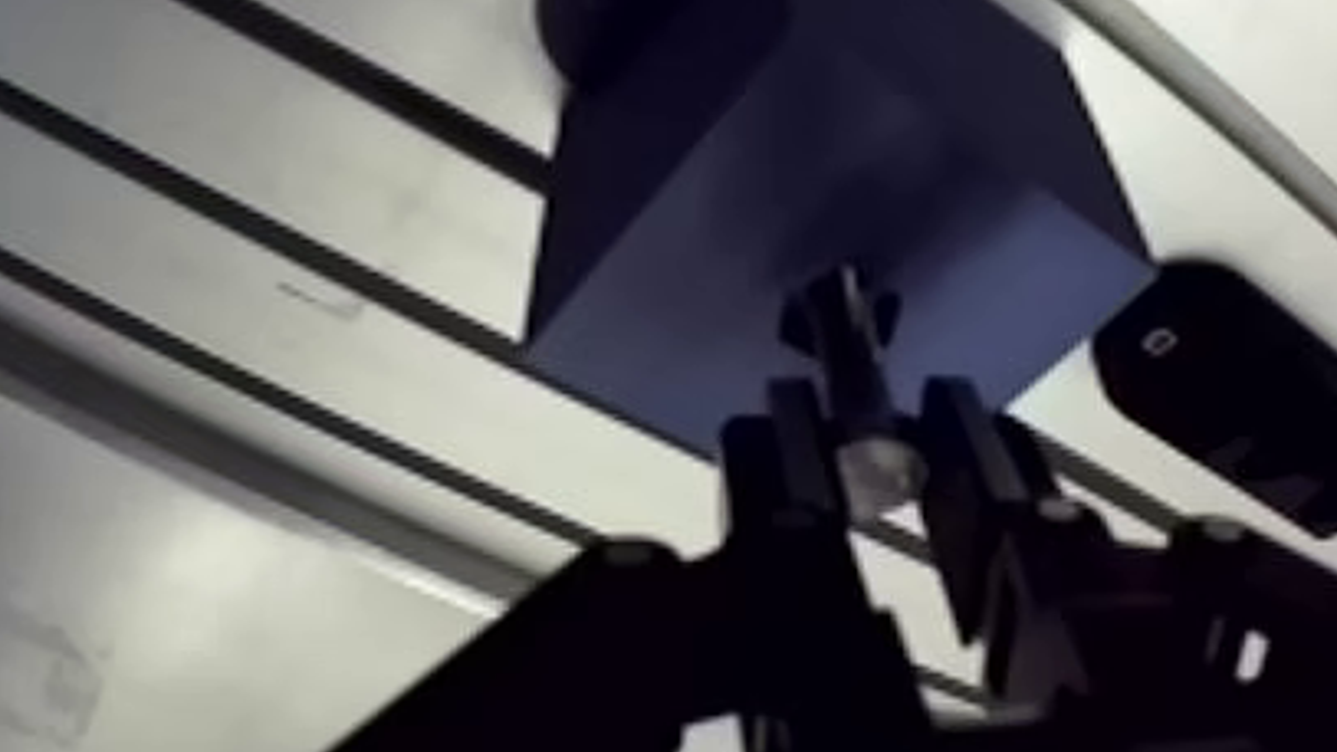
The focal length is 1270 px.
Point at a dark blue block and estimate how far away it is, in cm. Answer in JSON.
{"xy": [826, 119], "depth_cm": 17.4}
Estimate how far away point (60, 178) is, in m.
0.272
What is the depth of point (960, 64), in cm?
19.5
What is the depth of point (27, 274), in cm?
29.7
